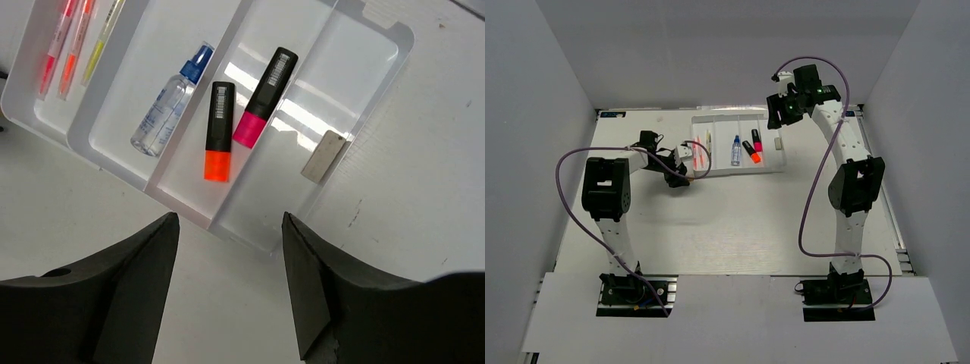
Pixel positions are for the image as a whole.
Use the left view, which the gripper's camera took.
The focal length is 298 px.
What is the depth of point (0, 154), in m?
0.377
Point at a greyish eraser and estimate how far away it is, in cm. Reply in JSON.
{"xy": [324, 155], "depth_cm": 30.8}
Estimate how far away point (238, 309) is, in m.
0.359
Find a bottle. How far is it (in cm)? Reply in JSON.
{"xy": [170, 99], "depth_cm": 30.5}
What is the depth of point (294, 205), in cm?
32.9
